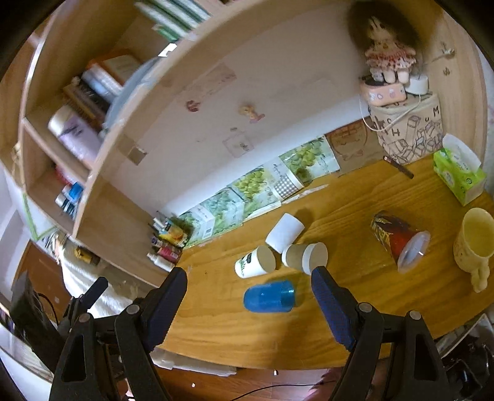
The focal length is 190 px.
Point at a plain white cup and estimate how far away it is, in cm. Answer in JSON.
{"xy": [284, 233], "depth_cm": 44.8}
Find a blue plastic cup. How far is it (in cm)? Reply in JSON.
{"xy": [269, 297], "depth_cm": 35.7}
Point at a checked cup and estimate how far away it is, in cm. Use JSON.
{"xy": [286, 182], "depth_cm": 53.8}
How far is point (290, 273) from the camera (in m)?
0.424
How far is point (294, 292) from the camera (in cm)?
39.0
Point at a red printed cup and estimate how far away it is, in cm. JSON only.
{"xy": [398, 242], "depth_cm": 24.1}
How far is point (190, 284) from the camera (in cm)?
63.1
